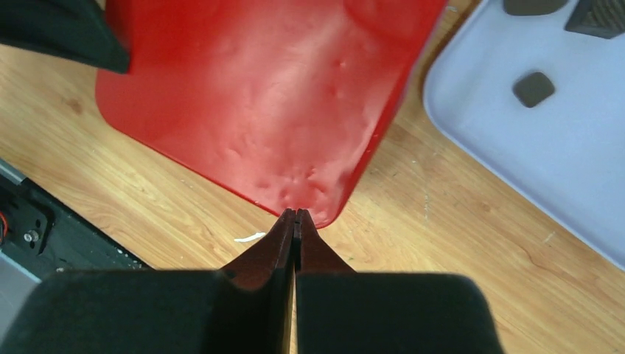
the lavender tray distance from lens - 221 mm.
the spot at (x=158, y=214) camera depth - 319 mm.
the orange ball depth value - Not in frame.
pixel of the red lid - (x=273, y=95)
